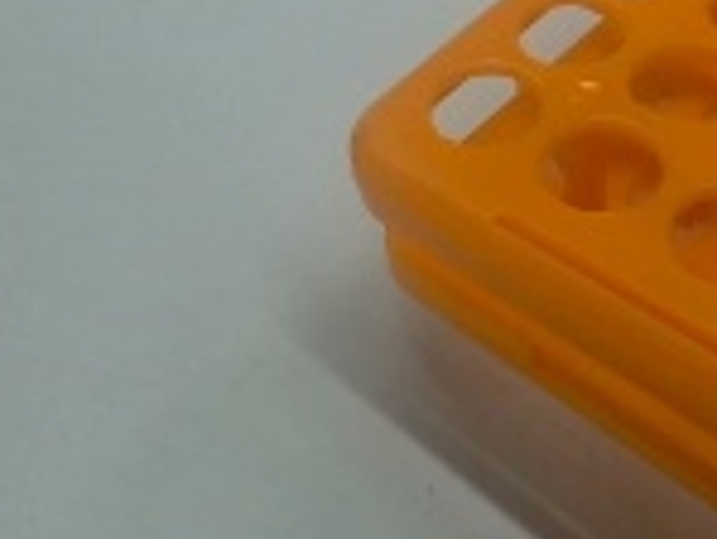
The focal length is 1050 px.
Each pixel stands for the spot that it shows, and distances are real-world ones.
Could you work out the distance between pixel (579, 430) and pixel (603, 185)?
0.047 m or so.

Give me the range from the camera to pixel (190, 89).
I'd say 0.257 m.

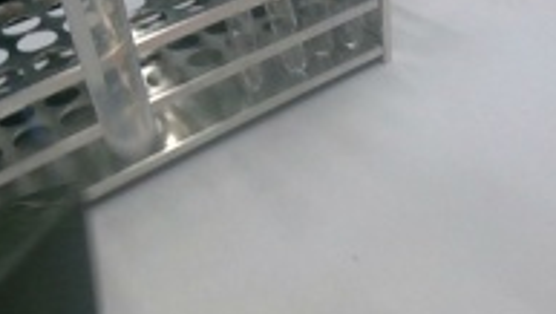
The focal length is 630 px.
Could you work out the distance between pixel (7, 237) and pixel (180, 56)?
0.255 m or so.

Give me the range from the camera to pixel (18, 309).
I'd say 0.071 m.

